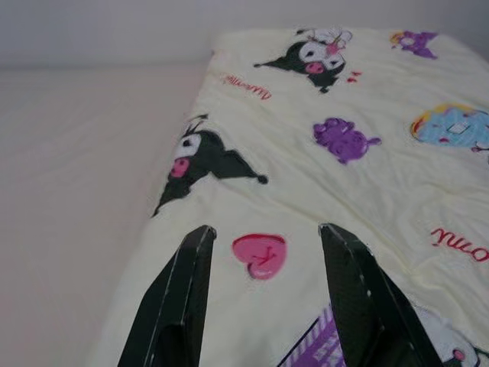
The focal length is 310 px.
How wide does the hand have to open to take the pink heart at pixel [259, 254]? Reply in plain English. The pink heart at pixel [259, 254] has a width of 62 millimetres.
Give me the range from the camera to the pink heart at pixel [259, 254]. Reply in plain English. From the viewpoint of this photo, the pink heart at pixel [259, 254] is 387 millimetres away.
